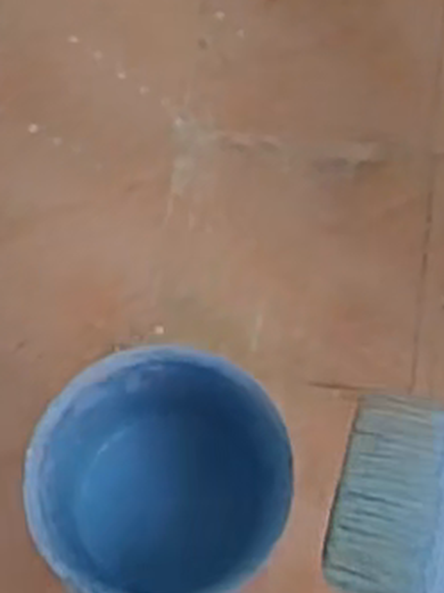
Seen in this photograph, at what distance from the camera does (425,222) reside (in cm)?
170.1

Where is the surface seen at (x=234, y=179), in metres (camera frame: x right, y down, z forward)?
(0.021, -0.177, 1.755)

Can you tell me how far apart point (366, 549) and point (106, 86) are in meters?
1.478

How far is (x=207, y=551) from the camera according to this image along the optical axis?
0.675 metres

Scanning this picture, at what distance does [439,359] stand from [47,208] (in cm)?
63.3

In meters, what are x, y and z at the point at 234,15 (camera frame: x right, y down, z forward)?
(0.022, -0.445, 1.851)

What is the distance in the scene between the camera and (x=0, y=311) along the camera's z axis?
5.704 feet

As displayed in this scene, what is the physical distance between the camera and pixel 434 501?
1.571 feet

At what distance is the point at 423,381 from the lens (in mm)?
1621

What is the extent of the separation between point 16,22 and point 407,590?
1.616 metres

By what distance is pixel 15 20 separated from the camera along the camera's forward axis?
191.5cm

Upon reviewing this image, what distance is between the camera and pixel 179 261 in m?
1.731

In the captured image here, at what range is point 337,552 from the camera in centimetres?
46.1

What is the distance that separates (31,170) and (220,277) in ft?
1.096

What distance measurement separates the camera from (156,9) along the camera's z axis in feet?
6.210

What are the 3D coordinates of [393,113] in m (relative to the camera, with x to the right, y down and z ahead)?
(0.263, -0.279, 1.751)
